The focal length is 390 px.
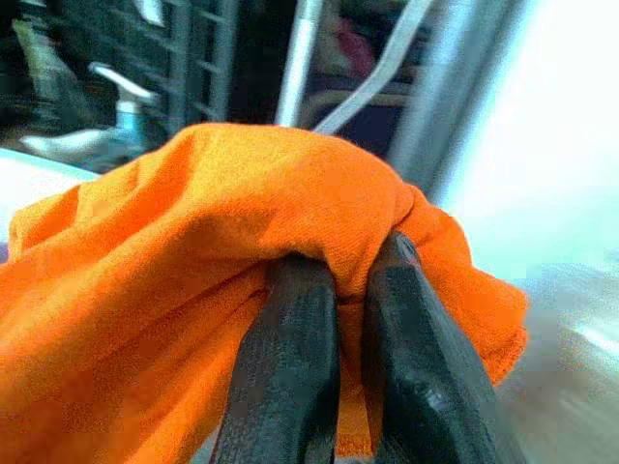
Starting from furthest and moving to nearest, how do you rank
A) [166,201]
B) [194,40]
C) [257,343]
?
1. [194,40]
2. [166,201]
3. [257,343]

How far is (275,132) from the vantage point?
9.1 cm

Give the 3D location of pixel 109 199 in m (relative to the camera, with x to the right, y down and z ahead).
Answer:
(-0.060, -0.009, 0.116)

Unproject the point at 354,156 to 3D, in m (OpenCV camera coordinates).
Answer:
(0.009, -0.015, 0.083)

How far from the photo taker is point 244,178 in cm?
7.7

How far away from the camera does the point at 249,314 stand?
0.305ft

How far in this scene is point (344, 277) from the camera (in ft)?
0.24

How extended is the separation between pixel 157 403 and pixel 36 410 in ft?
0.09

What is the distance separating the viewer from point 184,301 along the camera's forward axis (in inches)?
3.46

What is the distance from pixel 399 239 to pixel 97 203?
9.3cm

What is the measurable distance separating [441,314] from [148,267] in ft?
0.19

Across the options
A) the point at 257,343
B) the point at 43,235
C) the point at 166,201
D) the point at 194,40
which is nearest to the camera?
the point at 257,343

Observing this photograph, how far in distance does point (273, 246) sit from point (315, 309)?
1.6 cm

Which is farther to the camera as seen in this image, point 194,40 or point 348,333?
point 194,40

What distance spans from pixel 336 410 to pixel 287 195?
38 mm

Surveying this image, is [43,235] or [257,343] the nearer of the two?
[257,343]

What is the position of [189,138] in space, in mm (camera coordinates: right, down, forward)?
(-31, -23, 101)

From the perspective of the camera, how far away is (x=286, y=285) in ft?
0.23

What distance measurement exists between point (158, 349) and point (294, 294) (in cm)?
4.5

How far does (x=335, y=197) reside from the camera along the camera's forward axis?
75 mm

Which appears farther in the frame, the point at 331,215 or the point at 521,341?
the point at 521,341

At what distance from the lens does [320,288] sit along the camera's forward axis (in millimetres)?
68

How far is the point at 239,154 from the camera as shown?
91mm
